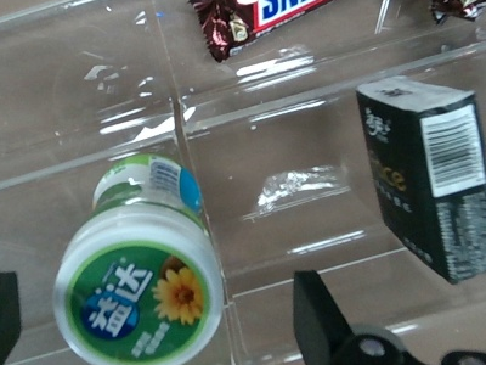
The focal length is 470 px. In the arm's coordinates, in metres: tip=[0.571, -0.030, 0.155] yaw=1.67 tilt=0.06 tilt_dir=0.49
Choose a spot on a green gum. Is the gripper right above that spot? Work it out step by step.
Green gum: pixel (141, 279)
Where the gripper would land: (160, 276)
Gap right in the picture ≈ -0.005 m
Gap up in the picture ≈ 0.003 m
Picture right, in the arm's axes = (cos(yaw), sin(yaw)) = (cos(1.67), sin(1.67)) = (-0.099, 0.995)
Picture up, in the arm's axes = (-sin(yaw), cos(yaw)) = (-0.995, -0.099)
Move = gap right × picture right + gap up × picture up = -0.005 × (-0.099, 0.995) + 0.003 × (-0.995, -0.099) = (-0.002, -0.005) m
New position = tip + move = (0.571, -0.030) + (-0.002, -0.005) = (0.569, -0.035) m
Distance to move = √((-0.002)² + (-0.005)²) = 0.005 m
Lined up (within 0.02 m)? 0.005 < 0.02, so yes
